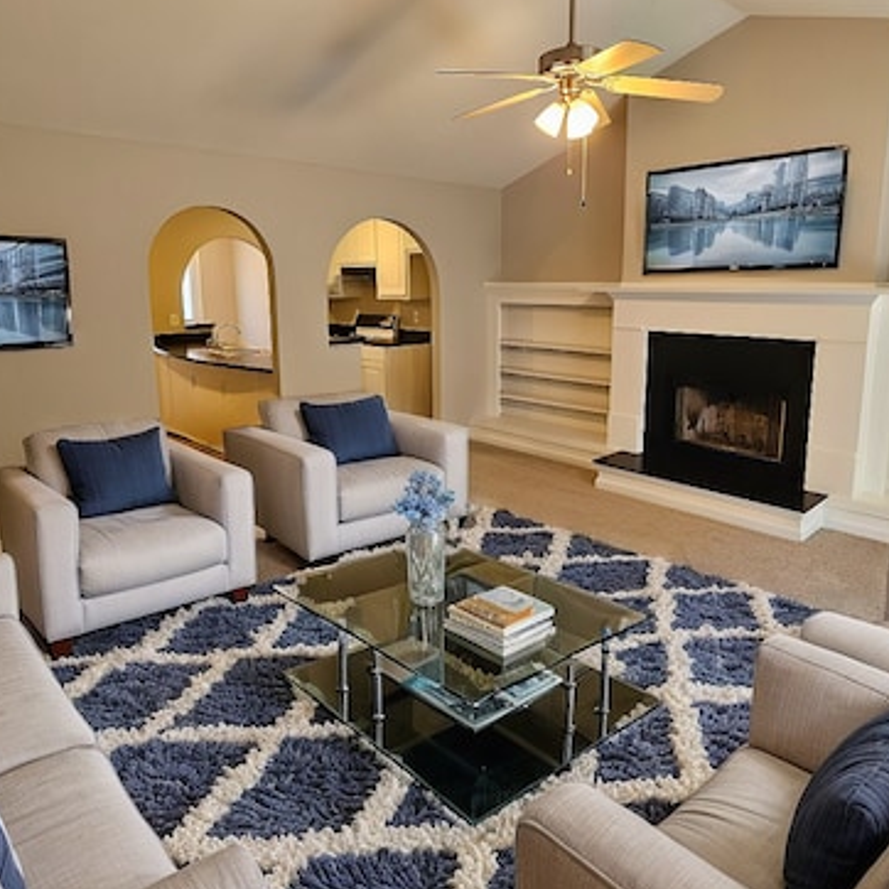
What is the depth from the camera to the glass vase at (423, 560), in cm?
242.6
